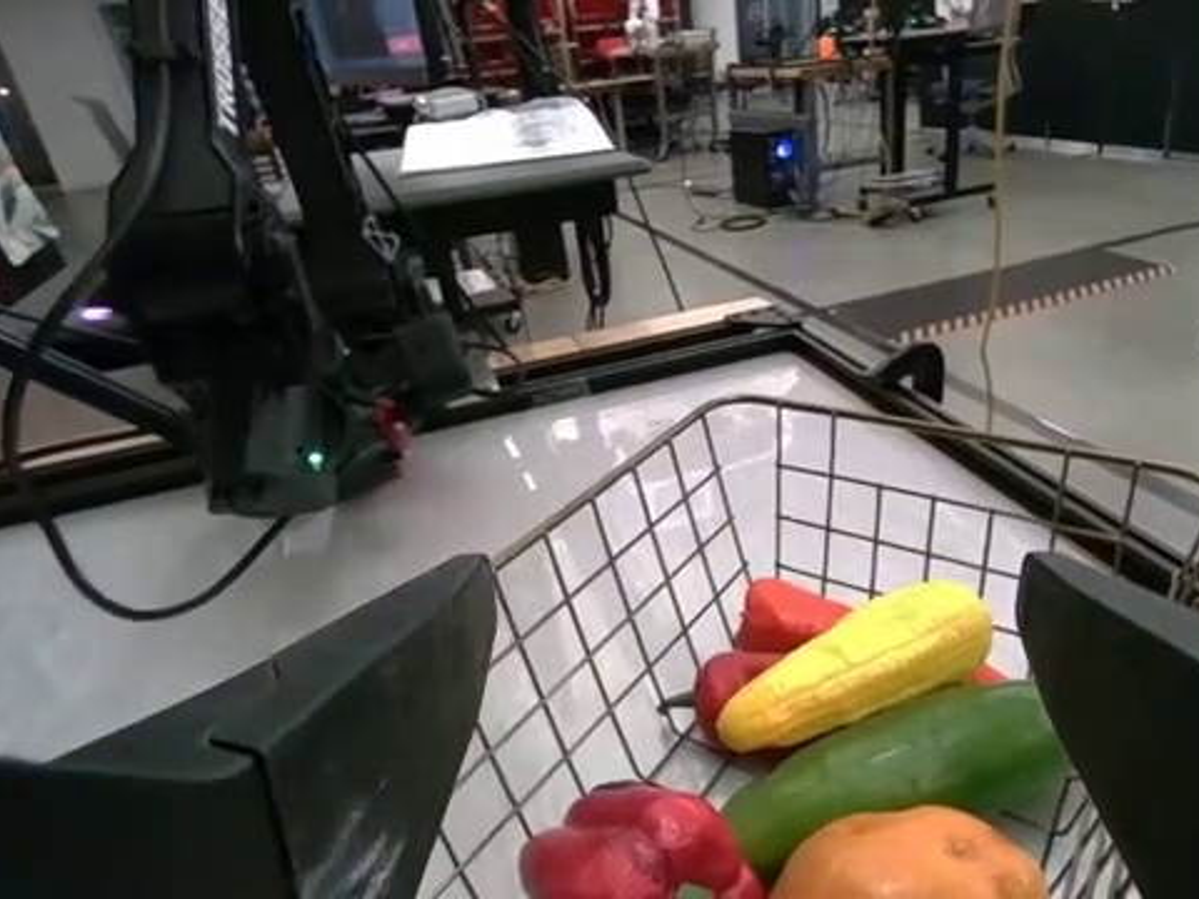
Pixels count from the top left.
**Not the length, the width: how wide is the yellow corn at (858, 663)?**
37 millimetres.

**How long is the yellow corn at (858, 663) from one end to the other?**
119 millimetres.

**How far off is the cucumber at (922, 765) from whoever took this picture?**
295 millimetres.

